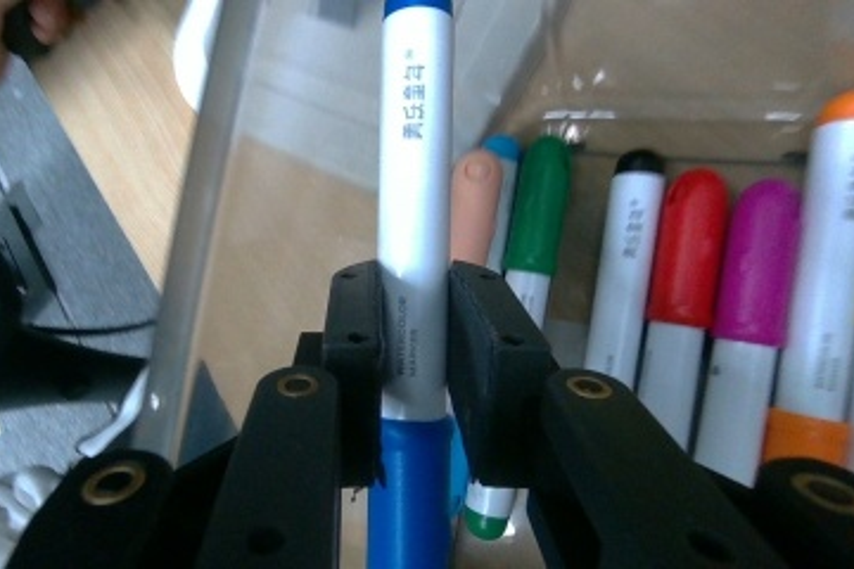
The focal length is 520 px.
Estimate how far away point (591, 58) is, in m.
0.18
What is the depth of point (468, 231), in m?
0.17
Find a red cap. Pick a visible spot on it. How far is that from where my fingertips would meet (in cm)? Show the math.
Where the fingertips would meet: pixel (402, 313), depth ≈ 11.2 cm
Red cap: pixel (696, 202), depth ≈ 15.1 cm
Forward = object depth − fingertip depth = 15.1 − 11.2 = 3.9 cm
Right of the fingertips ≈ 9.0 cm
Down from the fingertips ≈ -3.0 cm
Total distance = √(forward² + right² + down²) = √(3.9² + 9.0² + (-3.0)²) = 10.3 cm
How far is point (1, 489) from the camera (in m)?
0.33
